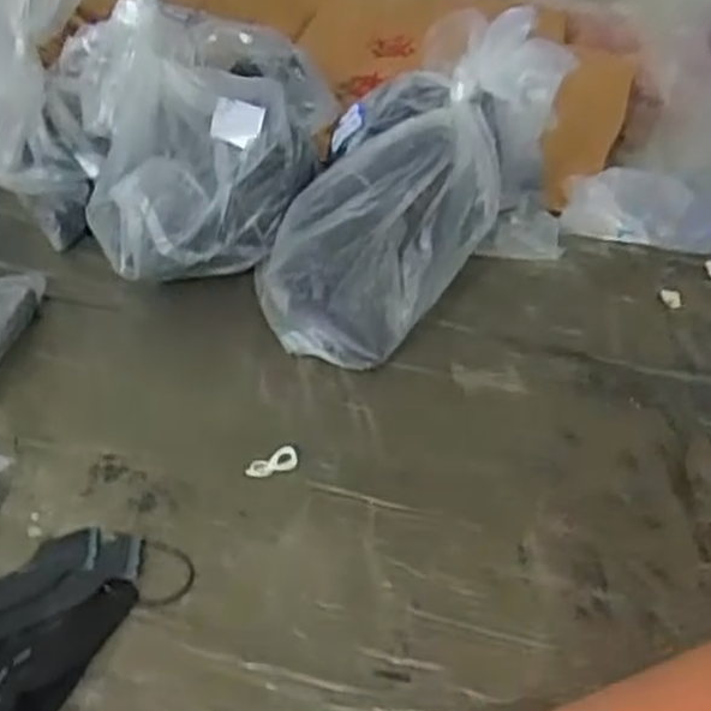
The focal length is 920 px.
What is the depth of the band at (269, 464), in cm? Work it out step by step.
Endpoints: (245, 476), (297, 450)
Physical size ≈ 3.7 cm
Size in the image = √((297 − 245)² + (476 − 450)²) = 58 px
Depth = focal length × physical size ÷ size in the image = 920 × 3.7 ÷ 58 = 58.7 cm
